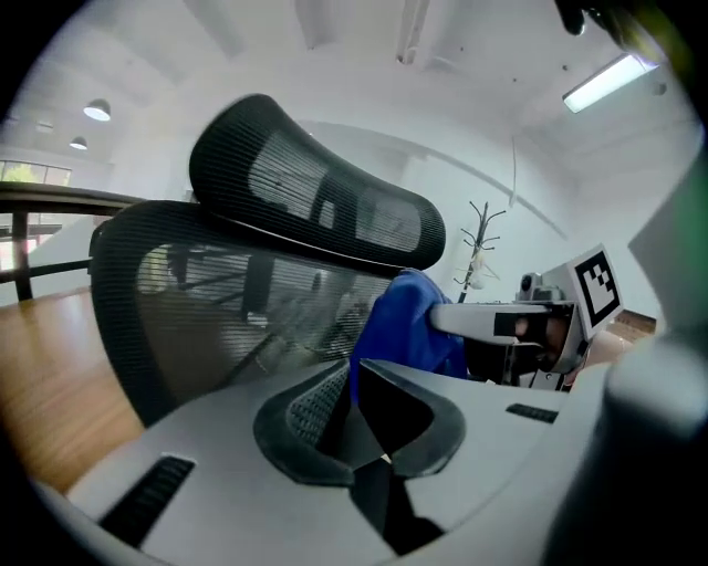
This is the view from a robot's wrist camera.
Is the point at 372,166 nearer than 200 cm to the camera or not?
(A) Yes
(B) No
(A)

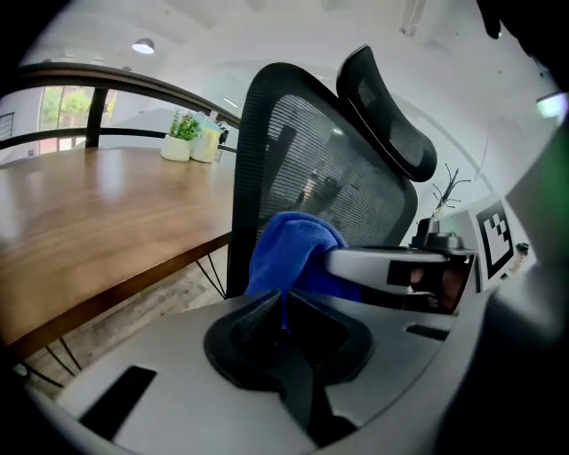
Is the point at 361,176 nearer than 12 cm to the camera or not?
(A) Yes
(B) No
(B)

